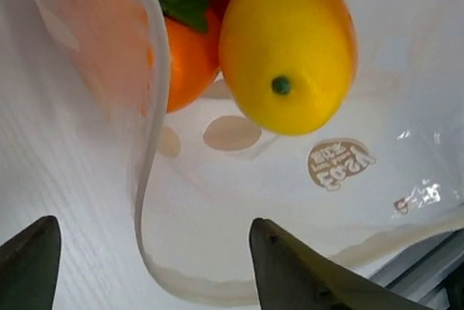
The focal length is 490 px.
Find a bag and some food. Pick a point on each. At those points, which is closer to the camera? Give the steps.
Bag: pixel (399, 172), depth ≈ 41.0 cm
Food: pixel (289, 40), depth ≈ 18.1 cm
Depths: 18.1 < 41.0
Closer: food
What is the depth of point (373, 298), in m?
0.09
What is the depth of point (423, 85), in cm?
41.6
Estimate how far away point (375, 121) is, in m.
0.40
